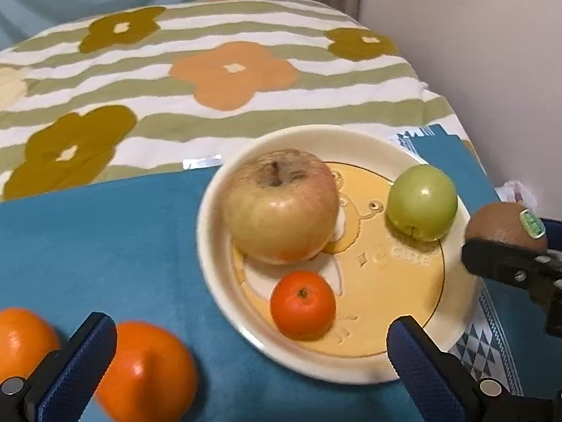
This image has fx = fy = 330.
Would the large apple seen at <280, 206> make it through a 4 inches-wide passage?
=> yes
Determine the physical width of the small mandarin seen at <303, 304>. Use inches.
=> approx. 1.5 inches
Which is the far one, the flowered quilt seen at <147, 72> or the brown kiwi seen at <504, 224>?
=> the flowered quilt
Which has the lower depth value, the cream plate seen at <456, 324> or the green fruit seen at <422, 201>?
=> the cream plate
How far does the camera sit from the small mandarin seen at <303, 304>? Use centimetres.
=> approx. 17.5 centimetres
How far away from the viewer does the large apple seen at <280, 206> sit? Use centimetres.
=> approx. 17.6 centimetres
